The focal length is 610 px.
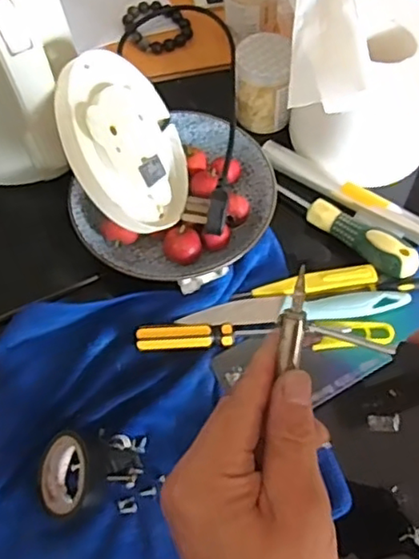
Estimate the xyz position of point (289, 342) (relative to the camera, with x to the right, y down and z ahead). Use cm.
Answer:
(4.0, 3.0, 29.7)

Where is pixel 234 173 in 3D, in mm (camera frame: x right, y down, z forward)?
(23, -97, 545)

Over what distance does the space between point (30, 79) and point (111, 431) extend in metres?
0.257

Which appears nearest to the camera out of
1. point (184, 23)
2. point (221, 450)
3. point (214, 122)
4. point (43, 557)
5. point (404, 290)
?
point (221, 450)

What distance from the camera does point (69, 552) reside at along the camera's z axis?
0.447 m

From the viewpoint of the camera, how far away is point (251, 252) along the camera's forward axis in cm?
52.8

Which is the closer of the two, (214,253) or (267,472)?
(267,472)

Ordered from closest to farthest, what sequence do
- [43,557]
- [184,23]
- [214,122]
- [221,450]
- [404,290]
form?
[221,450]
[43,557]
[404,290]
[214,122]
[184,23]

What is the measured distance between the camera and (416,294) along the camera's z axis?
1.693ft

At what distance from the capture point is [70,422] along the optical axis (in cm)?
47.5

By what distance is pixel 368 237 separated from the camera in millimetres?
518

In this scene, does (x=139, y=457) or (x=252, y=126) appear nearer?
(x=139, y=457)

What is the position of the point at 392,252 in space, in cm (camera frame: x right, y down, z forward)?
(15.8, -2.3, 50.6)

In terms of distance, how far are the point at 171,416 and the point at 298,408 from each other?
0.667ft

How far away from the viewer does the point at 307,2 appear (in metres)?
0.515

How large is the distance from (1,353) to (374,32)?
1.321 feet

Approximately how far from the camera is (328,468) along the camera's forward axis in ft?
1.493

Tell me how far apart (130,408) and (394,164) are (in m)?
0.324

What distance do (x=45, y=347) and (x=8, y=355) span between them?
0.094 ft

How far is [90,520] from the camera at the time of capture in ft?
1.480

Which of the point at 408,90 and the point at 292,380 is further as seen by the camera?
the point at 408,90

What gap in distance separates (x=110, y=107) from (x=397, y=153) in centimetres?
26.8

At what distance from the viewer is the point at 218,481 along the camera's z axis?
272mm
